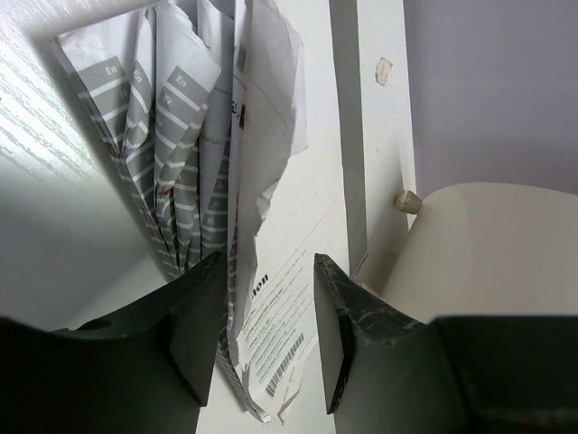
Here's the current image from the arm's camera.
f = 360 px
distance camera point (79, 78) Somewhere near 4.0in.
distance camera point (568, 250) Somewhere near 11.5in.
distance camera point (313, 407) Somewhere near 14.8in.
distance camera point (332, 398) Somewhere near 4.0in.
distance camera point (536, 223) Somewhere near 12.3in.
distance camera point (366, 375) Somewhere near 2.4in.
